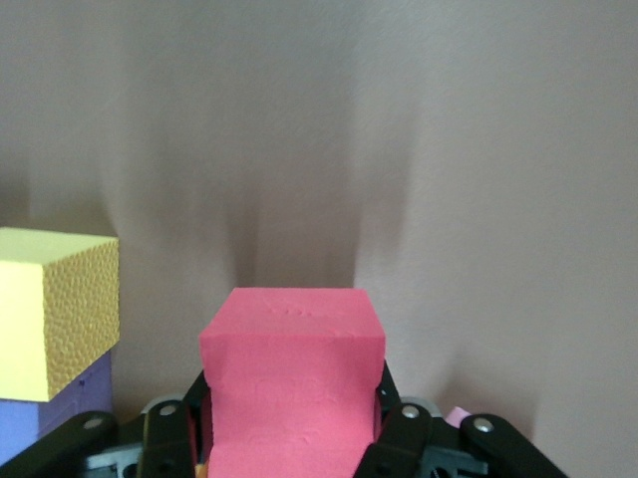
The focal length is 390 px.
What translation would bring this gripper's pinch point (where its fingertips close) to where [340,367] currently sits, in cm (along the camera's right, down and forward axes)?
(1.6, -2.2, -3.9)

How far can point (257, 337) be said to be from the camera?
123 mm

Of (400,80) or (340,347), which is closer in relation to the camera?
(340,347)

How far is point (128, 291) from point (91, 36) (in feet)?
0.430

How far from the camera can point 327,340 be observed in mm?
124

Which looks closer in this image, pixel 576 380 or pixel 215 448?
pixel 215 448

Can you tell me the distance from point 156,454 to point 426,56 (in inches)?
7.78

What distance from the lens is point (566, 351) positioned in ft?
0.733

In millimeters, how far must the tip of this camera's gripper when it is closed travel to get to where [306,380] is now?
42

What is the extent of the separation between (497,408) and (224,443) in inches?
6.86

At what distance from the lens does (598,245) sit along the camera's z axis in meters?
0.211

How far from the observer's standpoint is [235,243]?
0.209 meters

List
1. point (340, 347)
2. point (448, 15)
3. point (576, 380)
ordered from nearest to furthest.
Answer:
point (340, 347) < point (448, 15) < point (576, 380)

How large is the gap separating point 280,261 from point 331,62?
0.106 m

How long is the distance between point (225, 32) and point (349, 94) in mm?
68

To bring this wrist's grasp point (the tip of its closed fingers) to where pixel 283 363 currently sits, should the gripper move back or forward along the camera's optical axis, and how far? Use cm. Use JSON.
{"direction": "back", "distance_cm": 4.0}

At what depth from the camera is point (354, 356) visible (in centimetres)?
12.5

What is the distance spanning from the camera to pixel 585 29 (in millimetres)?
190

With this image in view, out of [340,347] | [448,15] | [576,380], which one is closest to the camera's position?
[340,347]

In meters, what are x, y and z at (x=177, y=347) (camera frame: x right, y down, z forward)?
(-0.083, 0.059, 0.220)

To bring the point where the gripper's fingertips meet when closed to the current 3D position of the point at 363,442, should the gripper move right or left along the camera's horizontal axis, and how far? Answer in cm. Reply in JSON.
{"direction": "right", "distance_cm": 2.4}

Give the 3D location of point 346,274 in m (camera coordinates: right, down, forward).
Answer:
(0.013, 0.017, 0.213)

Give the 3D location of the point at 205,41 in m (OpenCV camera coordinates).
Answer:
(-0.057, -0.100, 0.189)

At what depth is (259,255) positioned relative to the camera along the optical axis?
210mm

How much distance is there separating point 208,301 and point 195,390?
9.1 cm

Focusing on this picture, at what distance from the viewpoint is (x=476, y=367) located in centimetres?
22.5

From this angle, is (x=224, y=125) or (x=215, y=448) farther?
(x=224, y=125)
